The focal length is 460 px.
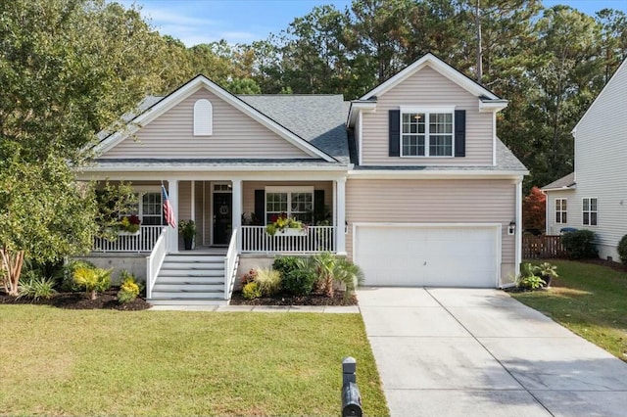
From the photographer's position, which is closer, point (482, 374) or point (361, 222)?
point (482, 374)

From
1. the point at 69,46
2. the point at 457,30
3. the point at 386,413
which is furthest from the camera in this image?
the point at 457,30

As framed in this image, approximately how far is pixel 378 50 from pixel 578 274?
22.5 m

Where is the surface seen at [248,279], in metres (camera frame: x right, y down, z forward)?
(-1.83, 1.99, 12.81)

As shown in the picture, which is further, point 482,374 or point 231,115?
point 231,115

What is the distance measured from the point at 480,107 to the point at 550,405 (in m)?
10.4

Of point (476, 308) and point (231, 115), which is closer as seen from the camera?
point (476, 308)

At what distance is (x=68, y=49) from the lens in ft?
35.7

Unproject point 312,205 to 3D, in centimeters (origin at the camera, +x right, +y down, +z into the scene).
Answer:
(-5, -12, 1572)

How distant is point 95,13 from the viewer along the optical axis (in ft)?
72.0

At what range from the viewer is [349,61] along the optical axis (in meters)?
33.8

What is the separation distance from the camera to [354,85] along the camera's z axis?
3241cm

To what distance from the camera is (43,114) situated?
11.4 meters

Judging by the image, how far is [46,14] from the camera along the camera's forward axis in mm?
12859

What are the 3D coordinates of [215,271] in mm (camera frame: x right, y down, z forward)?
(-2777, 1782, 12875)

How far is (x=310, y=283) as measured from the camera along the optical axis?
12211mm

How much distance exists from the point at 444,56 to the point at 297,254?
24.0m

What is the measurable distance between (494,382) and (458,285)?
26.8 feet

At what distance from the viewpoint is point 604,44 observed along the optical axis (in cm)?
3384

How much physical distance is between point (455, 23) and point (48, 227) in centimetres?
2910

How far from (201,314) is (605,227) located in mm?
17953

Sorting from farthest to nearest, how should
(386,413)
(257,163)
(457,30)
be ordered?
(457,30) > (257,163) > (386,413)

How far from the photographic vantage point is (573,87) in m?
35.0
